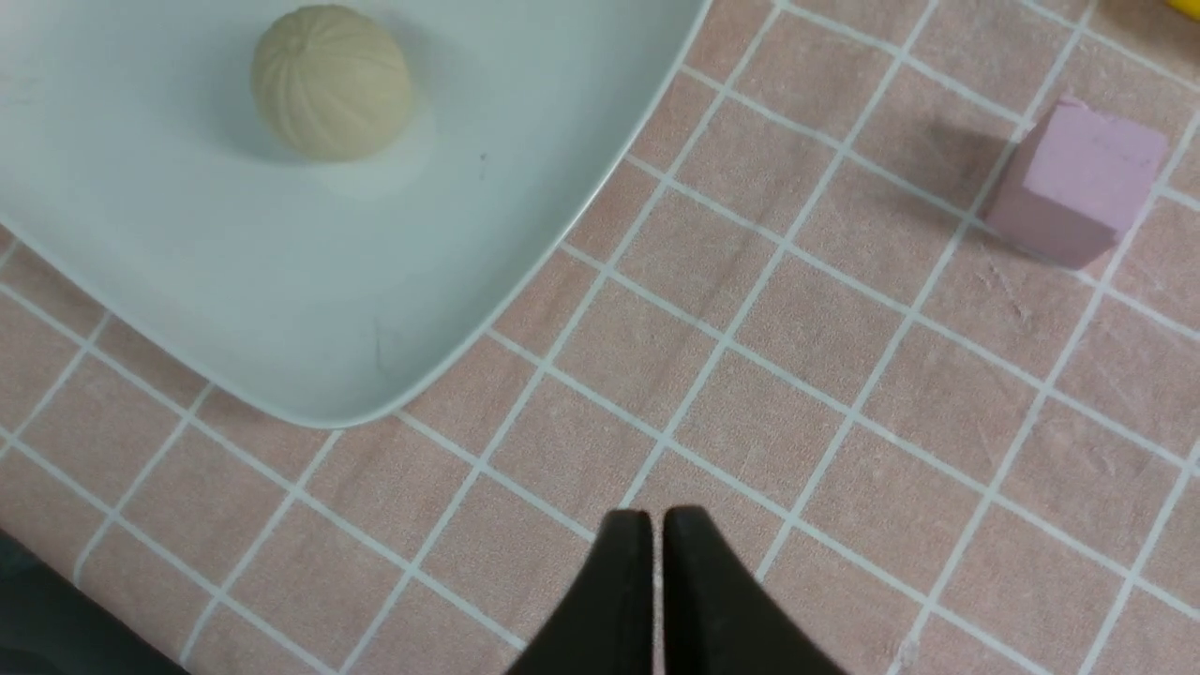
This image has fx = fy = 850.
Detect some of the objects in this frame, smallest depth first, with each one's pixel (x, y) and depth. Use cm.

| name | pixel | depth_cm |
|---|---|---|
| pink block | [1075, 186] | 25.6 |
| beige round object | [329, 82] | 27.3 |
| white plate | [137, 159] | 31.1 |

